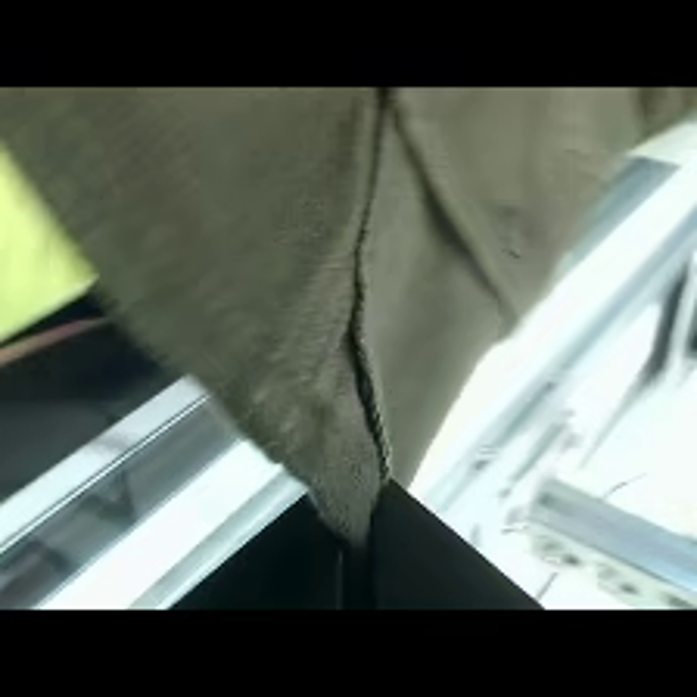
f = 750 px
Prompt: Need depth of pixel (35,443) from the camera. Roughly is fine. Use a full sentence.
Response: Judging by eye, pixel (35,443) is 19 centimetres from the camera.

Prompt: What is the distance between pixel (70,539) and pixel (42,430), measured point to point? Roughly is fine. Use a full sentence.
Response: From pixel (70,539) to pixel (42,430) it is 3 centimetres.

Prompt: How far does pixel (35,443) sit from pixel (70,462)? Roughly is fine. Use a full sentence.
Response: The Euclidean distance from pixel (70,462) to pixel (35,443) measures 1 centimetre.

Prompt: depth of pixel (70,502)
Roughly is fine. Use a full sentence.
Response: Measured from the camera, pixel (70,502) is 20 centimetres away.

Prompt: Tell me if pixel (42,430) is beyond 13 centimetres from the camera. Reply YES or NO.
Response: YES.

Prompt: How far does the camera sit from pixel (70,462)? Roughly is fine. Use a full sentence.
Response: Pixel (70,462) sits 19 centimetres from the camera.

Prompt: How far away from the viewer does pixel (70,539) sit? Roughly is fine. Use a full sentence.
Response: From where the picture was taken, pixel (70,539) is about 20 centimetres away.

